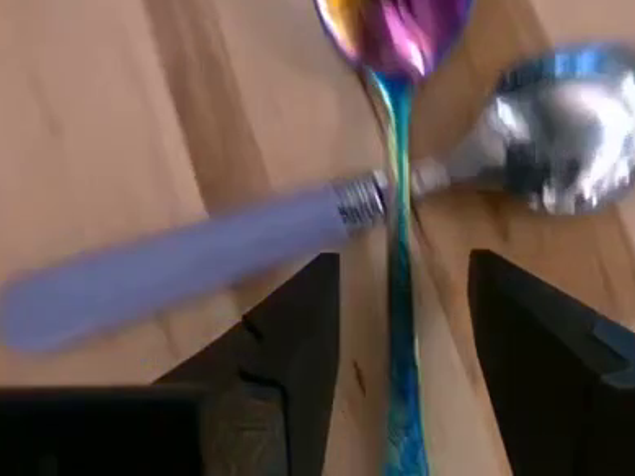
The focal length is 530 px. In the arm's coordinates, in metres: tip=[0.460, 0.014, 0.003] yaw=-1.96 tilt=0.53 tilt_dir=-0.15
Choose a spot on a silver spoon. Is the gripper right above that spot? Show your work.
Silver spoon: at (541, 149)
Going straight down, the gripper lands at: (408, 274)
Gap right in the image ≈ 0.027 m
Gap up in the image ≈ 0.025 m
Image right, in the arm's axes = (cos(yaw), sin(yaw)) = (cos(-1.96), sin(-1.96)) = (-0.379, -0.925)
Image up, in the arm's axes = (-sin(yaw), cos(yaw)) = (0.925, -0.379)
Move = gap right · image right + gap up · image up = 0.027 · (-0.379, -0.925) + 0.025 · (0.925, -0.379) = (0.013, -0.034) m
Target = tip + move = (0.460, 0.014) + (0.013, -0.034) = (0.473, -0.020) m
Distance to move = √(0.013² + (-0.034)²) = 0.036 m
Lined up (within 0.02 m)? 0.036 ≥ 0.02, so no
